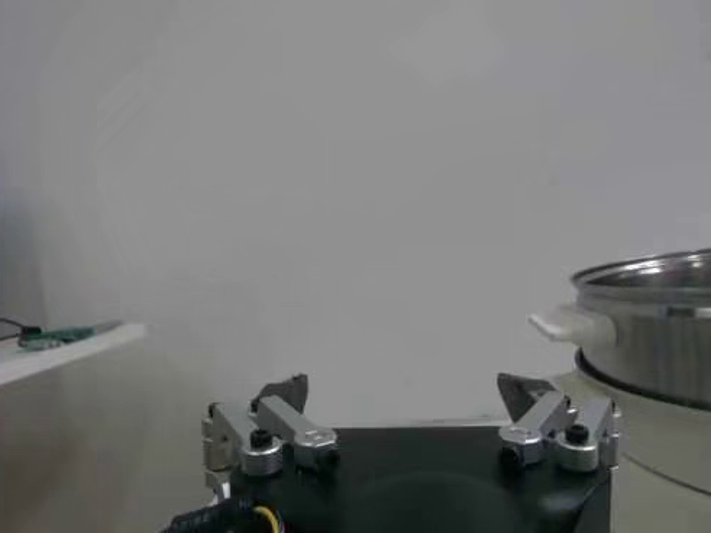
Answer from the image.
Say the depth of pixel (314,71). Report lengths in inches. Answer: About 27.3 in from the camera.
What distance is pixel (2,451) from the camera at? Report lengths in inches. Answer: Roughly 31.1 in.
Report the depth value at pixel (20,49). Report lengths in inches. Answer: Looks like 30.0 in.
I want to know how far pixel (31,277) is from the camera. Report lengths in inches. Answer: It's 30.4 in away.
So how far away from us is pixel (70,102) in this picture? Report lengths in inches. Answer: 29.6 in.
